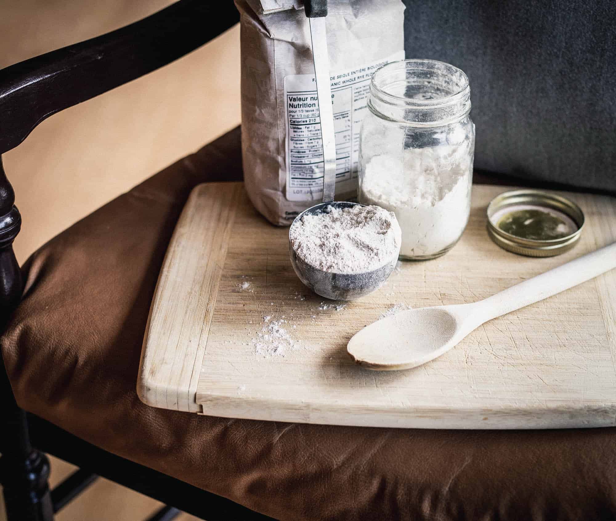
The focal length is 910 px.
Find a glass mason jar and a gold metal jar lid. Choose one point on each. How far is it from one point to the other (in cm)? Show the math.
Glass mason jar: at (419, 152), depth ≈ 63.7 cm
Gold metal jar lid: at (534, 223), depth ≈ 69.5 cm
Gap across the image ≈ 10.5 cm
Depth gap = 69.5 − 63.7 = 5.8 cm
Total distance = √(gap across the image² + depth gap²) = √(10.5² + 5.8²) = 12.0 cm
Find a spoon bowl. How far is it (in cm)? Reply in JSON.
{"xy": [412, 342], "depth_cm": 58.1}
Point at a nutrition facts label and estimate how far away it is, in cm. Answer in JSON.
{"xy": [310, 130], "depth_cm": 64.9}
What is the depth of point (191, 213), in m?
0.70
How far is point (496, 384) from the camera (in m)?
0.57
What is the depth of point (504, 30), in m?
0.69
